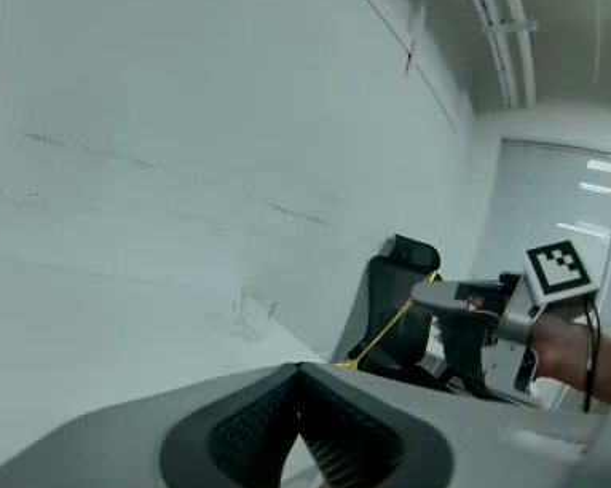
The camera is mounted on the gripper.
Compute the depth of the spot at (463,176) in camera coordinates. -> 81.5 in
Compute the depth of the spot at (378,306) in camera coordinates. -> 50.2 in
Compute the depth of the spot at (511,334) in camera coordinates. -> 6.6 in
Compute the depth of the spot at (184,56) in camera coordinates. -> 20.8 in
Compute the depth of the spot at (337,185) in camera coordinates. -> 39.9 in
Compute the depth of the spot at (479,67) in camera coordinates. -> 79.6 in
